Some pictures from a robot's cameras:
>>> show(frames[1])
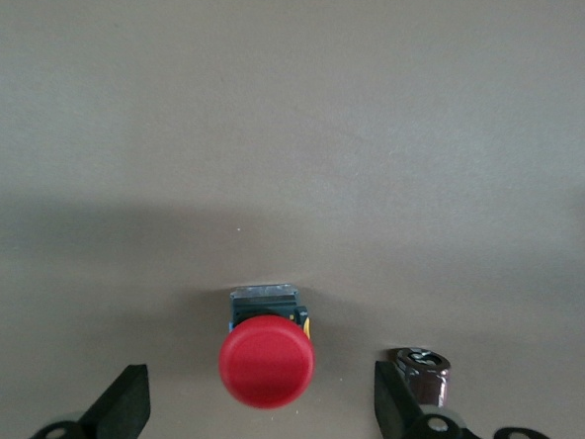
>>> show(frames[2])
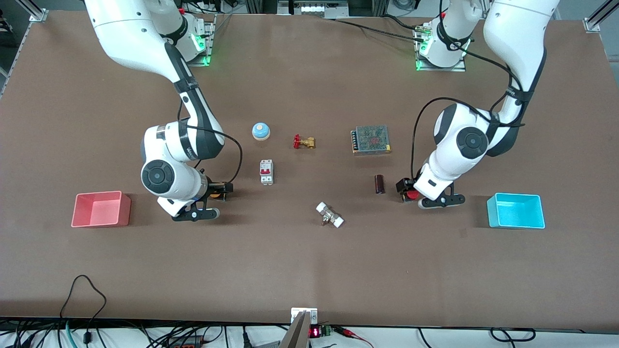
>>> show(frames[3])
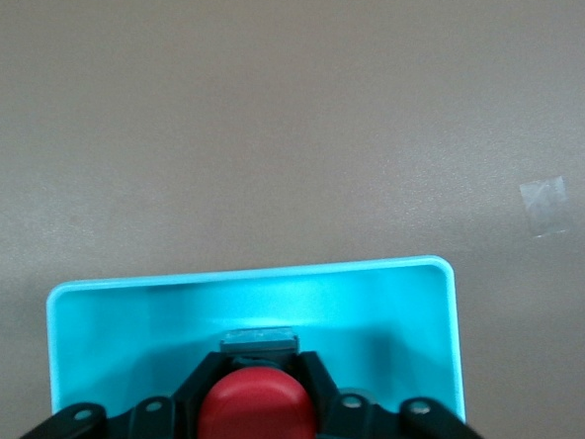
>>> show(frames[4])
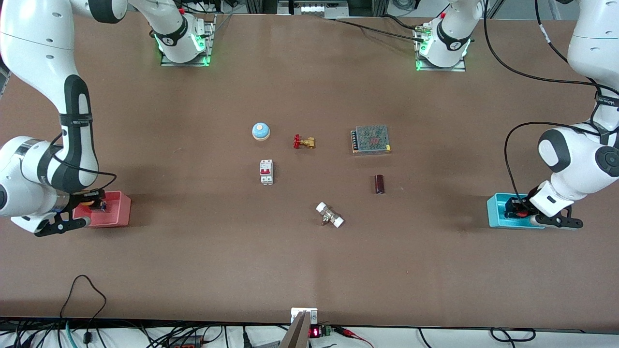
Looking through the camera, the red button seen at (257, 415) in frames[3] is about 4 in away.
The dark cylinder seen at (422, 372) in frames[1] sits 8 in from the camera.
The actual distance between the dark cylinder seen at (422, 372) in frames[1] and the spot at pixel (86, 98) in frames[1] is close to 9 in.
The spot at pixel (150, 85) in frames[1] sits 8 in from the camera.
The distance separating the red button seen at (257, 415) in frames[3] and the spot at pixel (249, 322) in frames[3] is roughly 3 in.
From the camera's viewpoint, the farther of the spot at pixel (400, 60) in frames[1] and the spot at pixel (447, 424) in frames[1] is the spot at pixel (400, 60) in frames[1].
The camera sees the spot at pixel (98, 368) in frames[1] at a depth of 8 in.
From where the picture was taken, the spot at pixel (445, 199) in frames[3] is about 8 in away.
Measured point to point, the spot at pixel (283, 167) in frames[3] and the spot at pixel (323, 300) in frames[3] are 3 in apart.
